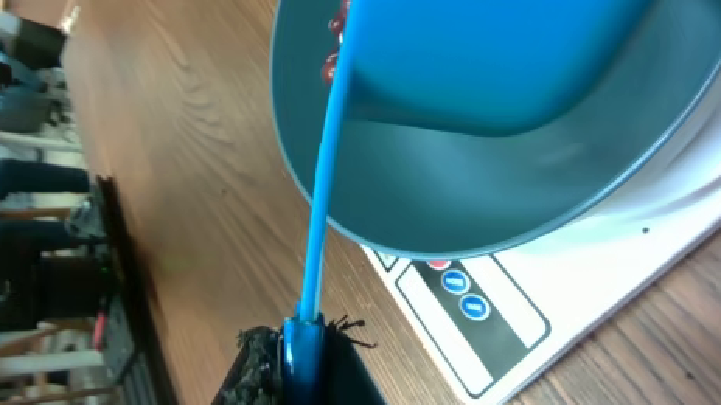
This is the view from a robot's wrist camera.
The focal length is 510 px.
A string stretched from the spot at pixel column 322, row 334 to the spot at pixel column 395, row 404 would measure two hundred twenty millimetres.
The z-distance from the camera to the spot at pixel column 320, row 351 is seventy-nine millimetres.
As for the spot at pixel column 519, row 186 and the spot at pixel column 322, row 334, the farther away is the spot at pixel column 519, row 186.
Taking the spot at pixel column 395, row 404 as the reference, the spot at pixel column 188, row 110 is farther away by two hundred four millimetres.
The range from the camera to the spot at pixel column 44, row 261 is four hundred sixty-two millimetres.
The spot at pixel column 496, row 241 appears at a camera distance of one hundred forty-two millimetres.
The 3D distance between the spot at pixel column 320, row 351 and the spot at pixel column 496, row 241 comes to seventy-seven millimetres.
